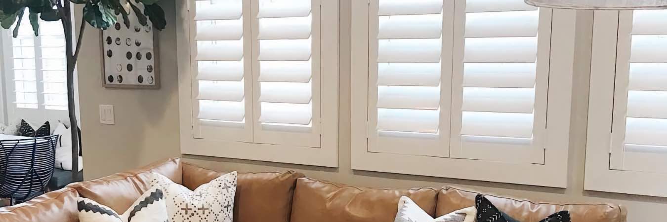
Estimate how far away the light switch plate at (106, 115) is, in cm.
278.1
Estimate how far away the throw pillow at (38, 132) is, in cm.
488.3
